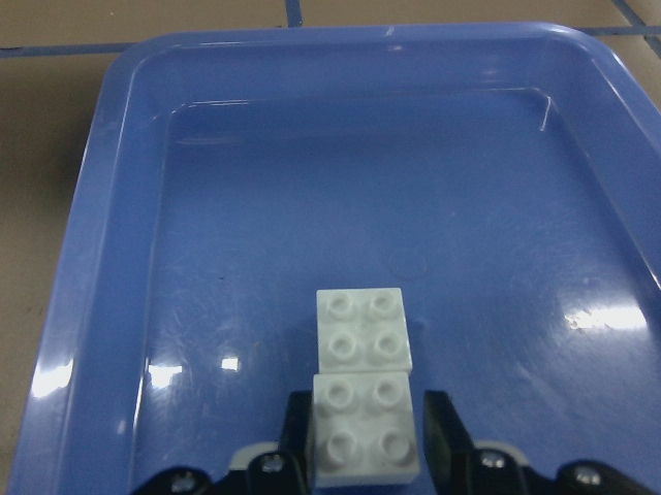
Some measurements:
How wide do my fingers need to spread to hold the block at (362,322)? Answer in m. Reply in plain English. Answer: The real width of the block at (362,322) is roughly 0.032 m.
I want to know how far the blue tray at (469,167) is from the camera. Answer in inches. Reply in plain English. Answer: The distance from the camera to the blue tray at (469,167) is 9.8 in.
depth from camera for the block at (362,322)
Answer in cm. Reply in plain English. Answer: The estimated depth of the block at (362,322) from the camera is 17.5 cm.
